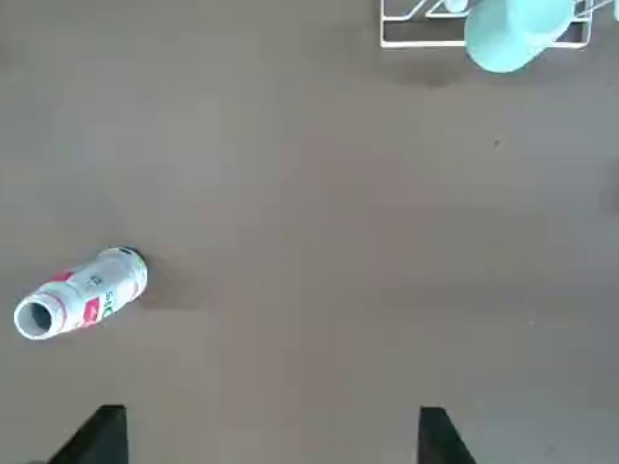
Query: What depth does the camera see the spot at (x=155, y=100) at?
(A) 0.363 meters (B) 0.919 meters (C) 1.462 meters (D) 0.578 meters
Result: D
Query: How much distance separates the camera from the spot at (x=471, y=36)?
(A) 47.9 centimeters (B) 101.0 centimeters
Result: A
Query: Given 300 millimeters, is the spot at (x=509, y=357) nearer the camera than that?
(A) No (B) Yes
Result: A
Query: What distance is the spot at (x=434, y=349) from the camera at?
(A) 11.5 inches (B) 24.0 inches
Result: B
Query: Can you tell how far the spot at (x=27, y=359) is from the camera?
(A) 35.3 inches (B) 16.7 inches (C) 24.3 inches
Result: C
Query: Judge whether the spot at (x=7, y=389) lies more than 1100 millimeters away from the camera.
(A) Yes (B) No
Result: B
